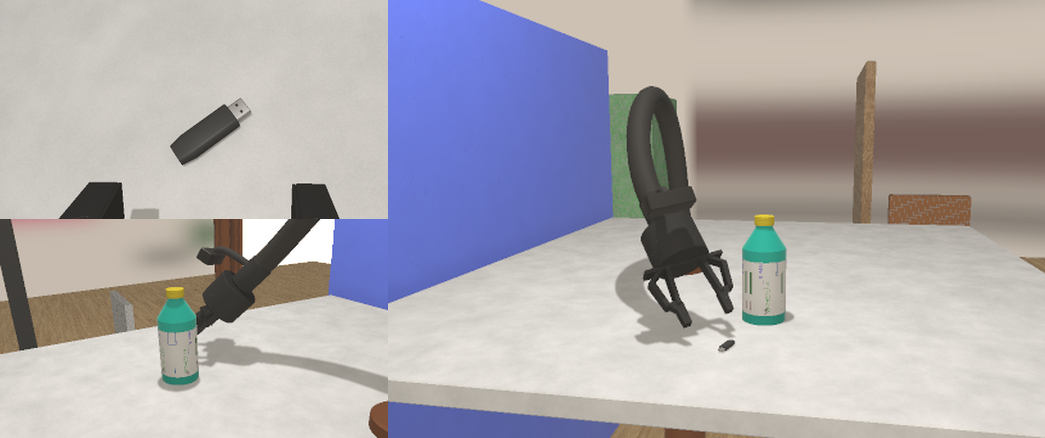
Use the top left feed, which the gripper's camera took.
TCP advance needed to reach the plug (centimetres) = 4.3
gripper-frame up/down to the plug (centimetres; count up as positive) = +0.5
